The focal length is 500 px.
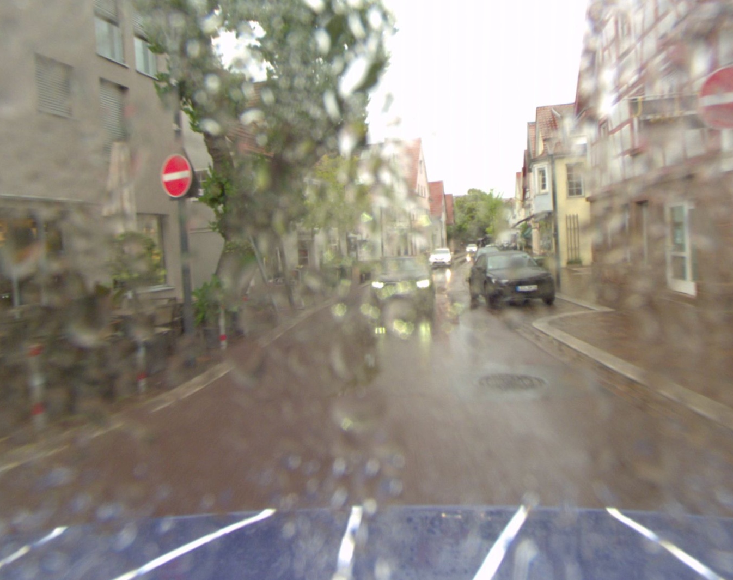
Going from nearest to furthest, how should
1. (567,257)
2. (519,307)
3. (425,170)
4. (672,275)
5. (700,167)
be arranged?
(700,167), (672,275), (519,307), (567,257), (425,170)

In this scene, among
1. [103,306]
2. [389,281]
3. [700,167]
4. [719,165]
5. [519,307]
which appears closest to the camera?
[103,306]

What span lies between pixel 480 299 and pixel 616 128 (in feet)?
21.5

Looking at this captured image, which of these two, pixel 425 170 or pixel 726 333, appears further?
pixel 425 170

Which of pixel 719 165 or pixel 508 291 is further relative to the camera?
pixel 508 291

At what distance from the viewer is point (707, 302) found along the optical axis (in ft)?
32.4

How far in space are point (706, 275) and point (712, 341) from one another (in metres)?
1.30

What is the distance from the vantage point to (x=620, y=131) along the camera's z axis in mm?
14191

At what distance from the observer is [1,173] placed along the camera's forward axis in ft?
35.0

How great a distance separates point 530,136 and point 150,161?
3381 cm

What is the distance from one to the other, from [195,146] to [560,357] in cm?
1939

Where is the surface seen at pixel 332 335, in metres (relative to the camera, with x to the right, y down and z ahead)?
(-0.71, 0.93, 10.39)

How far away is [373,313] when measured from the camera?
13.8 m

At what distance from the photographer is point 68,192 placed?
483 inches

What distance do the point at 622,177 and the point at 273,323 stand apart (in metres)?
10.8

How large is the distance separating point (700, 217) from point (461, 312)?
5858 mm

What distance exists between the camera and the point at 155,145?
50.2 feet

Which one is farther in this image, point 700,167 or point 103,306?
point 700,167

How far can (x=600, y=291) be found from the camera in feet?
56.6

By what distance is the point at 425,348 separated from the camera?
8.87 meters

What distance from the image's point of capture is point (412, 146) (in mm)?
58988

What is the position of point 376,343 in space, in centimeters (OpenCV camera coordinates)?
(17, 99, 941)

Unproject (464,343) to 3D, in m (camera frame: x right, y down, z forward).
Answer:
(1.80, 0.95, 9.22)
